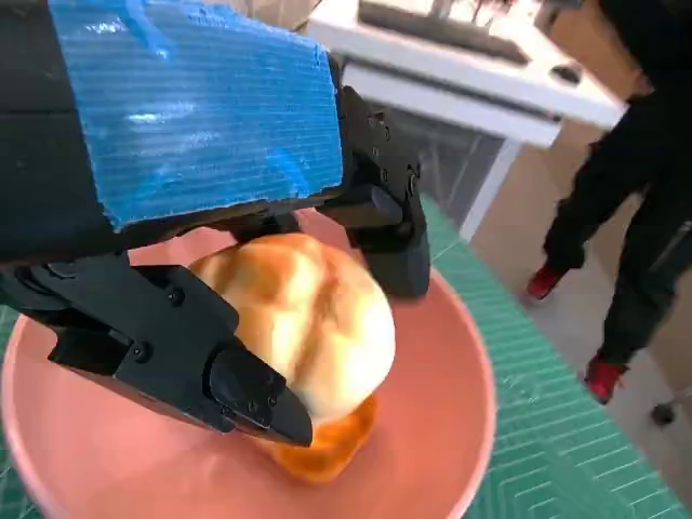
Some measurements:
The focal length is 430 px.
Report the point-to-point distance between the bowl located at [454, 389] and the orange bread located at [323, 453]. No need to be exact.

Estimated: 7 cm.

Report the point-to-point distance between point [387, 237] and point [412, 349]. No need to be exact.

Estimated: 13 cm.

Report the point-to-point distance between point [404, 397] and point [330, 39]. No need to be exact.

Estimated: 86 cm.

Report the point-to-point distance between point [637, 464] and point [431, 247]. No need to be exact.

Estimated: 24 cm.

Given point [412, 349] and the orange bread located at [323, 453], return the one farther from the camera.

Point [412, 349], I'd say.

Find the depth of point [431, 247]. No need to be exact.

43 cm from the camera.

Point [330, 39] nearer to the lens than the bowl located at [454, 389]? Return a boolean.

False

